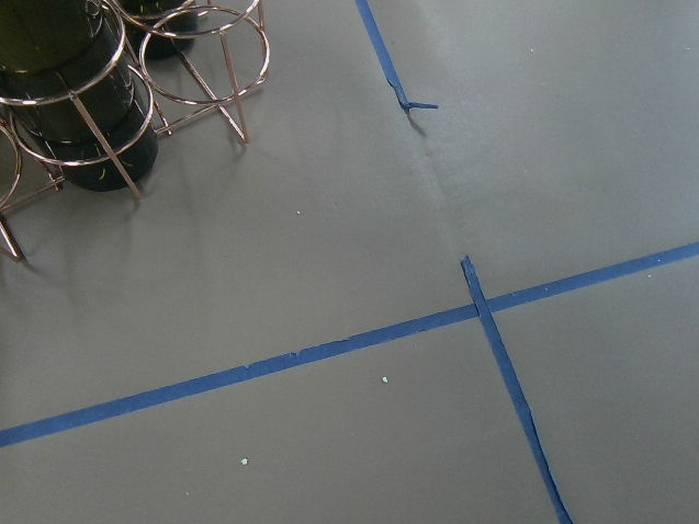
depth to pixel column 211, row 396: 13 in
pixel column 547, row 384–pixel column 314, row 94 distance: 11 in
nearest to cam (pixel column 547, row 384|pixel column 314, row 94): pixel column 547, row 384
